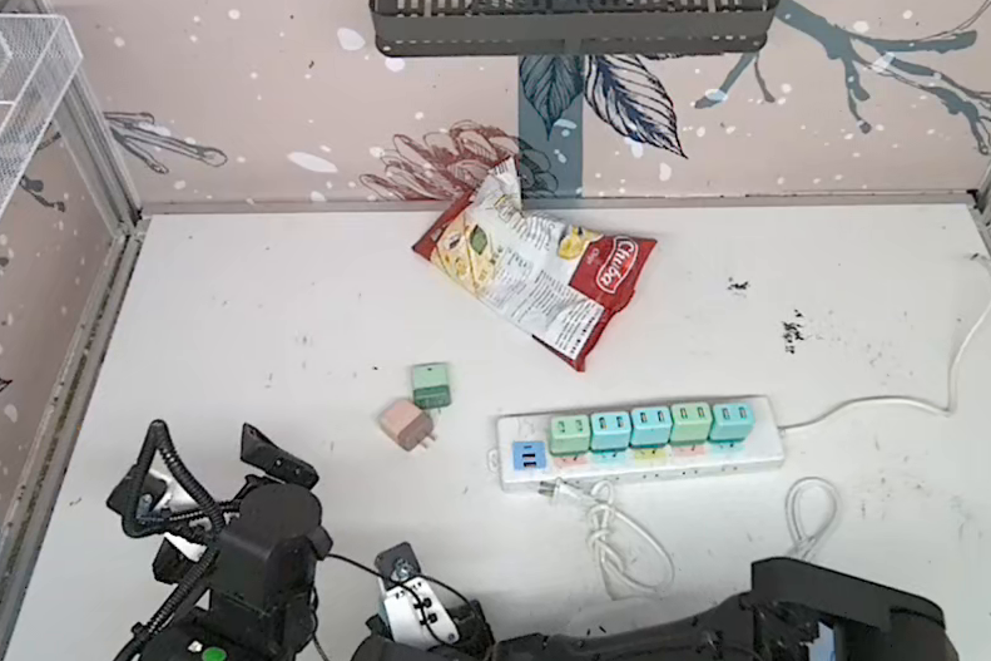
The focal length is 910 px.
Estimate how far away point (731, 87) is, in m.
1.153
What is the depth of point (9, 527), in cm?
100.2
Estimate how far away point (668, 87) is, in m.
1.150
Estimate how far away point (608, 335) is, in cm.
108.3
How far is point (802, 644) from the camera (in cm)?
53.2
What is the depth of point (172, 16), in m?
1.061
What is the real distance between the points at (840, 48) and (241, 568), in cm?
89.4
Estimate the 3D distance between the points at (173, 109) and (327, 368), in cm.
39.8
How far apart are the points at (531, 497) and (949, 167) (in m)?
0.729
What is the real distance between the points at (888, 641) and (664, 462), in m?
0.445
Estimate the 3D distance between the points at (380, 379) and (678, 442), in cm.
35.0
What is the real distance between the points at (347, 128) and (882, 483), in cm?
76.9
